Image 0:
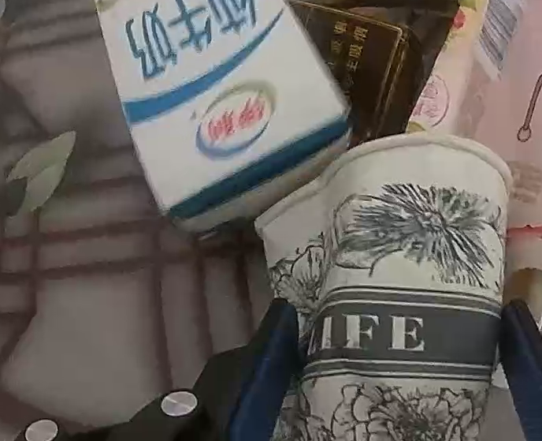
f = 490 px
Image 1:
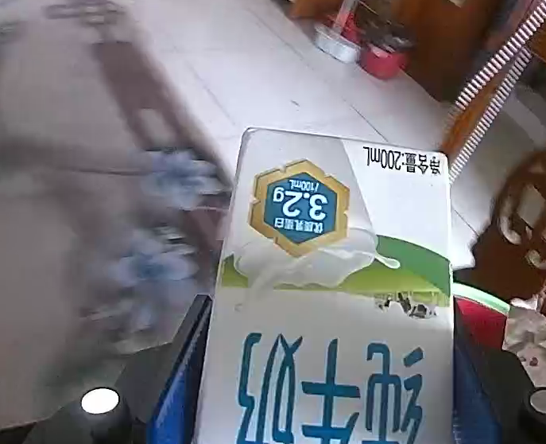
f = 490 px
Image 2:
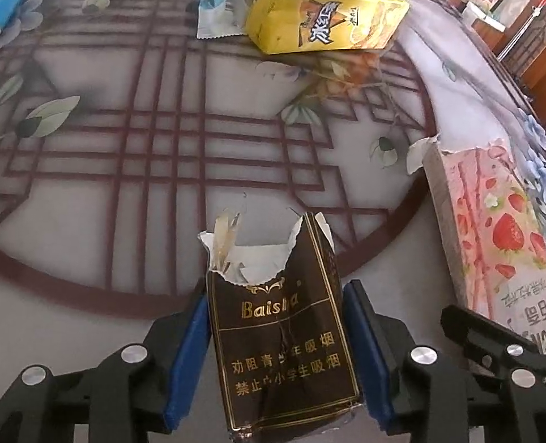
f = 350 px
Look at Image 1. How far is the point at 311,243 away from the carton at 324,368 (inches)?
Close to 1.0 in.
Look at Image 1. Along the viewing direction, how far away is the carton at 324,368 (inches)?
That's 3.7 in.
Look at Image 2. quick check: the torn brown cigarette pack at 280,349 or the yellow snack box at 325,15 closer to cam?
The torn brown cigarette pack, it seems.
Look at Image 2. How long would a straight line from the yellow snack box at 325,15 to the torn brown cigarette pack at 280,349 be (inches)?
Approximately 8.9 in.
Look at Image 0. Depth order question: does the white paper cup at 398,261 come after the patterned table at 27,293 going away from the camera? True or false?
false
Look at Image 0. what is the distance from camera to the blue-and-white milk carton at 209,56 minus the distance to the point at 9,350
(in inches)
I'd say -1.2 in.
